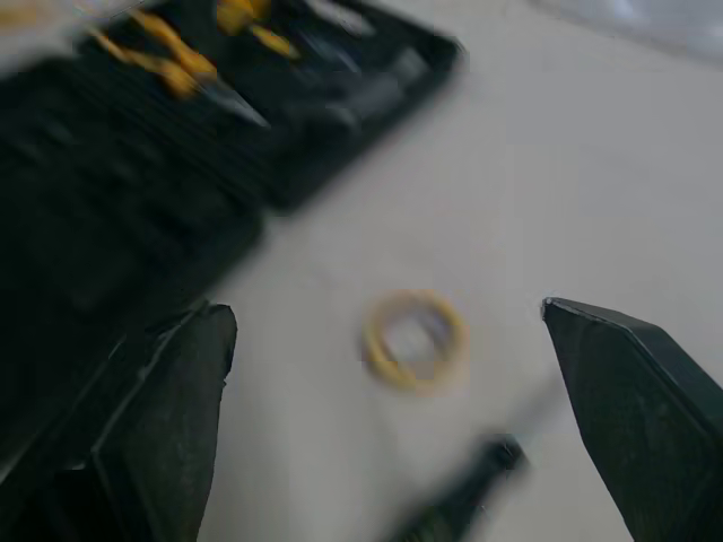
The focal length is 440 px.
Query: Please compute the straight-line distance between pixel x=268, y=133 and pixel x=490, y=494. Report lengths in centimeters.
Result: 22
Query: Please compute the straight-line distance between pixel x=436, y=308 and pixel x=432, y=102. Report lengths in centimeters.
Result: 16
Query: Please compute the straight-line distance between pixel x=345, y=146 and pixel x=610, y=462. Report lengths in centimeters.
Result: 22
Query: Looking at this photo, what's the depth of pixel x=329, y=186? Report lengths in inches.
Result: 10
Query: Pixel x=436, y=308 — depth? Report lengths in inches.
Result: 9
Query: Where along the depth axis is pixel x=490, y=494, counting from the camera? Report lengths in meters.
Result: 0.17
